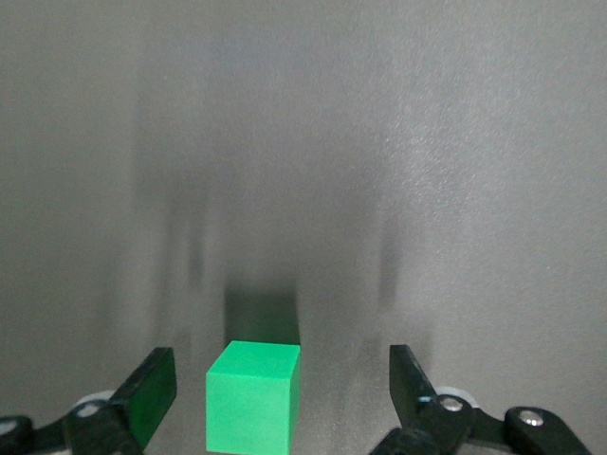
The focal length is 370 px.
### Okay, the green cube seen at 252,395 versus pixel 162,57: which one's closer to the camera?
the green cube seen at 252,395

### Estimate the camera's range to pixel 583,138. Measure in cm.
15.5 cm

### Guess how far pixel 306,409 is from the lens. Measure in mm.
182 mm

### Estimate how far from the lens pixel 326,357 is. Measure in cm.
17.8 cm

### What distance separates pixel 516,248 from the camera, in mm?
163 mm

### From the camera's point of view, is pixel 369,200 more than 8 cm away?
yes

